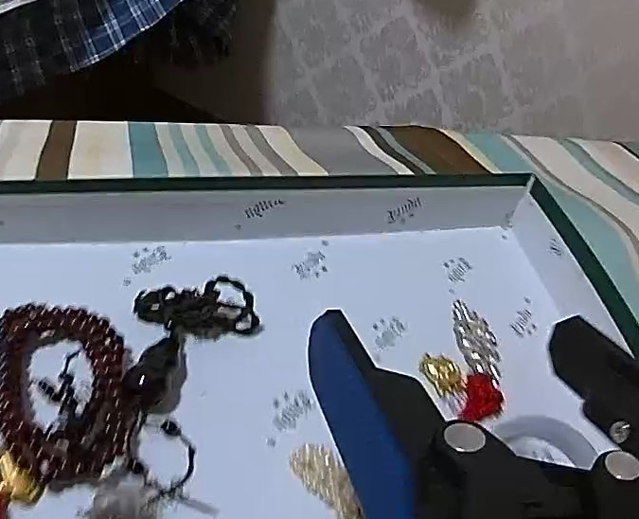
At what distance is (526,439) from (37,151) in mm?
285

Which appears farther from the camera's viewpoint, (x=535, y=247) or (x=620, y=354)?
(x=535, y=247)

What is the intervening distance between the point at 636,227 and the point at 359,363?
0.33 metres

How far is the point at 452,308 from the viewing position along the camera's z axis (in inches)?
10.58

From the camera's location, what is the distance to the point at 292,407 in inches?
8.44

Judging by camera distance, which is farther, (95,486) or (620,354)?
(95,486)

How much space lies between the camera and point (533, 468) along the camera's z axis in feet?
0.26

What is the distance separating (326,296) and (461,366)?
68mm

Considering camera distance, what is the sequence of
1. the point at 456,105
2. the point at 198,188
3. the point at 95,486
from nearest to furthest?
the point at 95,486, the point at 198,188, the point at 456,105

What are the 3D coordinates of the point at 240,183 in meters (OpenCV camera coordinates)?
(-0.034, -0.033, 0.249)

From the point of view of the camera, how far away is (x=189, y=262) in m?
0.25

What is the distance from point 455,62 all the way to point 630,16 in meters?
0.27

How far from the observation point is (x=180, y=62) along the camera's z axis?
1.04m

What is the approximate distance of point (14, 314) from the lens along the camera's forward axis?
0.20m

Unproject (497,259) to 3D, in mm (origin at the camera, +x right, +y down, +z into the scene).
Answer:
(95, 3, 299)

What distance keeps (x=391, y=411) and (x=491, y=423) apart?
15.7 centimetres

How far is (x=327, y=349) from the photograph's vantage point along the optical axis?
0.374 feet

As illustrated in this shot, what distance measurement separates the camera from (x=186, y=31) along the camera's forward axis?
2.914 feet

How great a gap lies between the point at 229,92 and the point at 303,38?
0.20 meters

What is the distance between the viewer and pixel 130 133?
336 mm

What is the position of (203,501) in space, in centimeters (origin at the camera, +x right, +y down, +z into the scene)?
(-3.4, 8.1, 18.0)

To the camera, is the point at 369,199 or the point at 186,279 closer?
the point at 186,279

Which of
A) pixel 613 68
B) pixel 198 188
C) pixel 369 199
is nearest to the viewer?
pixel 198 188
